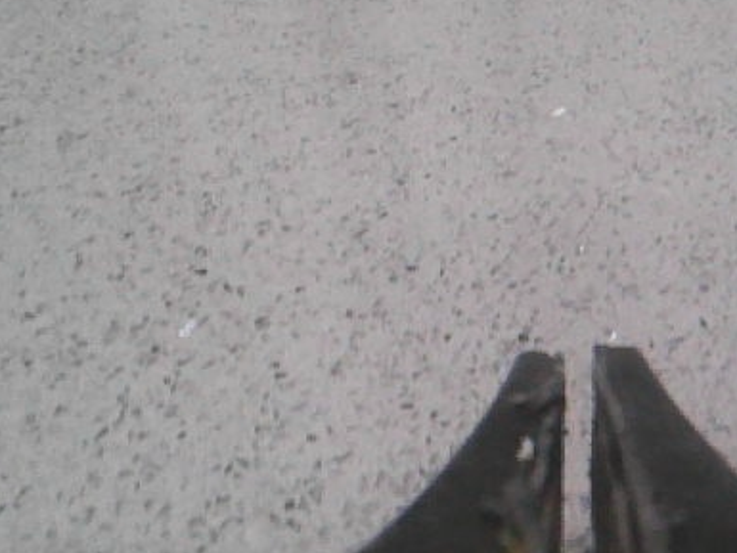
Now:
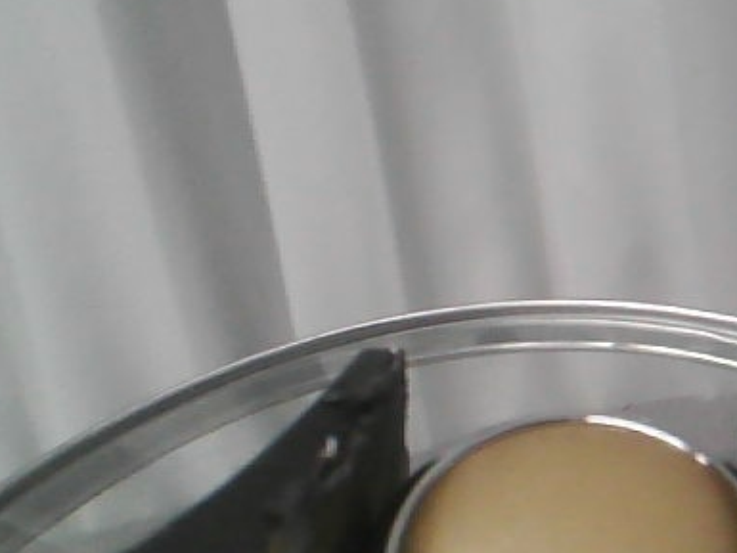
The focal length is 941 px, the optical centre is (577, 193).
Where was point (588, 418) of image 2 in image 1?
moved
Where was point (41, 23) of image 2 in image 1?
out of view
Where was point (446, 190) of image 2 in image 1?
out of view
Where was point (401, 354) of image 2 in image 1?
on the gripper
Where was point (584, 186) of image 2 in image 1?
out of view
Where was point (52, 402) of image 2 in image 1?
out of view
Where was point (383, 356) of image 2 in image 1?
on the gripper
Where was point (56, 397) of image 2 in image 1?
out of view
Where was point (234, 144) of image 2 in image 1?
out of view
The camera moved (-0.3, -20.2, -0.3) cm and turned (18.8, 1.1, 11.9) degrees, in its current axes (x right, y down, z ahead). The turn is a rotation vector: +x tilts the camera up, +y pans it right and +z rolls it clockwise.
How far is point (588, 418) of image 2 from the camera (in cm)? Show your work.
Same point in image 1: it moved, so can't triangulate
Estimated depth ≈ 9.5 cm
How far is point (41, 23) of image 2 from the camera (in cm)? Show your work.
Same point in image 1: out of view, so can't triangulate
Estimated depth ≈ 55.1 cm
